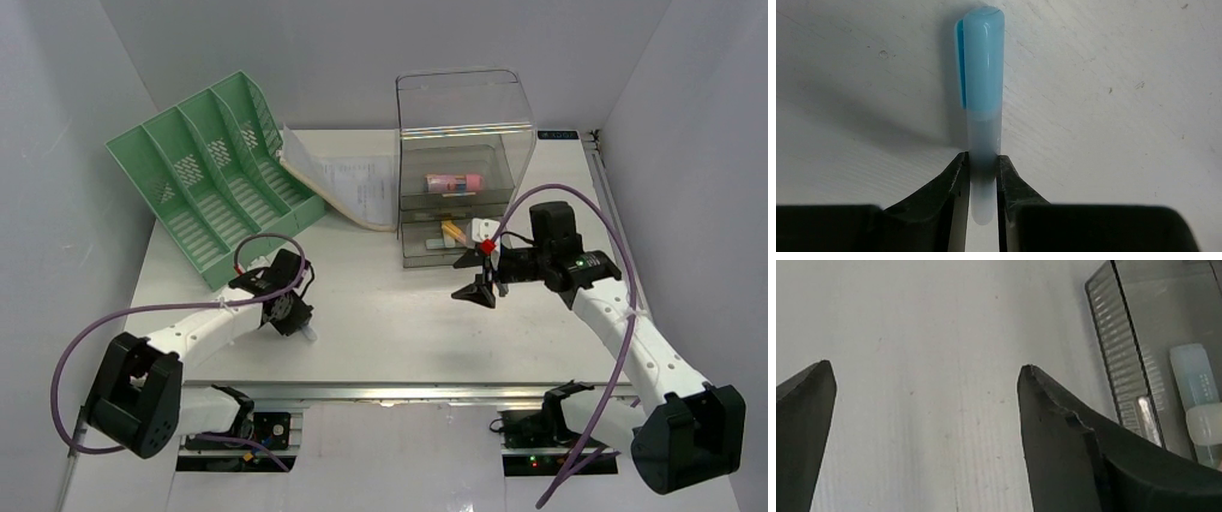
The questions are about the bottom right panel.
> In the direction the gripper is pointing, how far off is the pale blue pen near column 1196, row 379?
Estimated 10 cm.
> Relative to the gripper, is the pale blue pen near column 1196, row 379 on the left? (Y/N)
N
